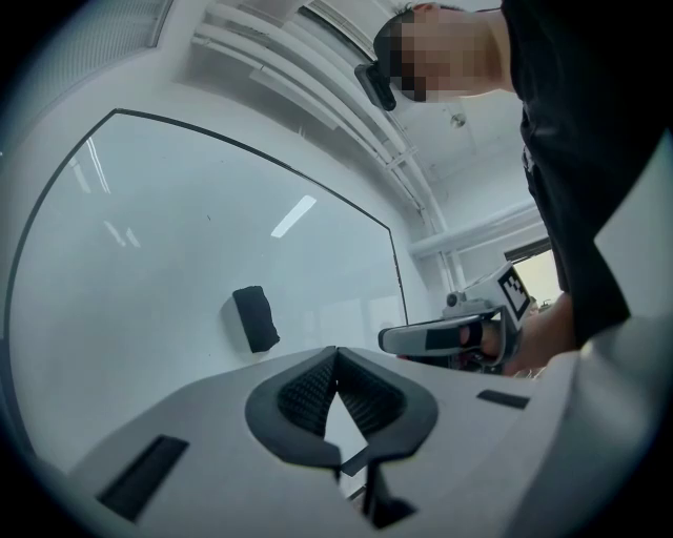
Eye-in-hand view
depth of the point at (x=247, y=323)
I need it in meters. 0.235
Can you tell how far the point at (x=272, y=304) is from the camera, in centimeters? 31.3
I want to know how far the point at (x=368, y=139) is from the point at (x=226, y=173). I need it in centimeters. 149.2
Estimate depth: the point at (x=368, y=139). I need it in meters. 1.247
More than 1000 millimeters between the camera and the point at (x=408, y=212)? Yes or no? Yes.
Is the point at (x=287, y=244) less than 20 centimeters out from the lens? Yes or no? No.
